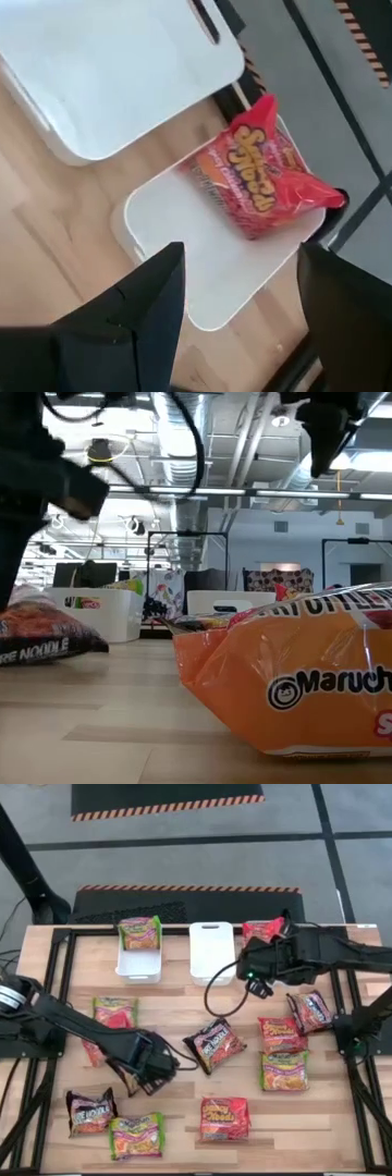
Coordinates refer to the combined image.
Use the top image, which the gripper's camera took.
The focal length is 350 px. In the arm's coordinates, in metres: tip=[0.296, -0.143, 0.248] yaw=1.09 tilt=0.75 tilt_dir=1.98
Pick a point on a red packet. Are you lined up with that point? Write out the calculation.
Red packet: at (259, 175)
Where the gripper would land if lowered vertically: (83, 264)
Offset right in the picture ~ 0.140 m
Offset up in the picture ~ 0.084 m
Picture right, in the arm's axes = (cos(yaw), sin(yaw)) = (cos(1.09), sin(1.09)) = (0.462, 0.887)
Picture up, in the arm's axes = (-sin(yaw), cos(yaw)) = (-0.887, 0.462)
Move = offset right * picture right + offset up * picture up = 0.140 * (0.462, 0.887) + 0.084 * (-0.887, 0.462) = (-0.010, 0.163) m
Goal = tip + move = (0.296, -0.143) + (-0.010, 0.163) = (0.286, 0.020) m
Length of the move = sqrt((-0.010)**2 + 0.163**2) = 0.163 m
Lined up (within 0.02 m)? 0.163 >= 0.02, so no
